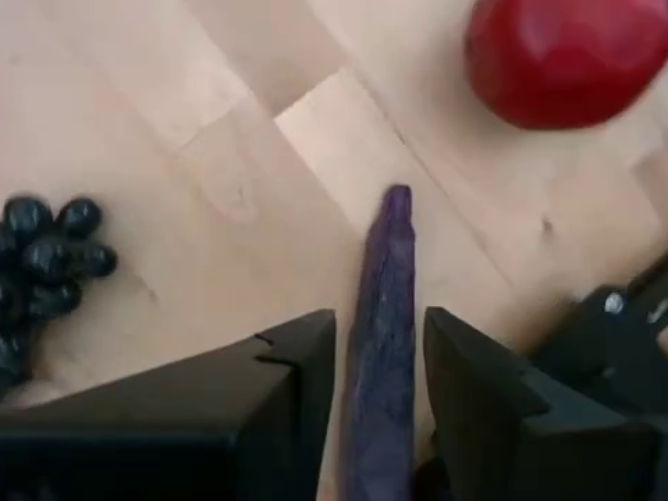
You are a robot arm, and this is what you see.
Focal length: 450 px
What's the distance from my viewpoint to point (515, 130)?
A. 23 cm B. 12 cm
A
What depth would a depth sensor at the camera report for point (480, 361)?
A. 2 cm B. 1 cm C. 7 cm D. 4 cm
C
Is point (191, 373) nearer the camera than point (660, 247) is?
A. No B. Yes
B
How far is point (255, 157) from point (71, 162)?
A. 8 cm B. 2 cm C. 4 cm
A
distance from camera to point (226, 36)?
A. 42 cm B. 10 cm C. 5 cm D. 21 cm
D
I need to know: is point (71, 162) over 10 cm from the camera?
A. No B. Yes
B
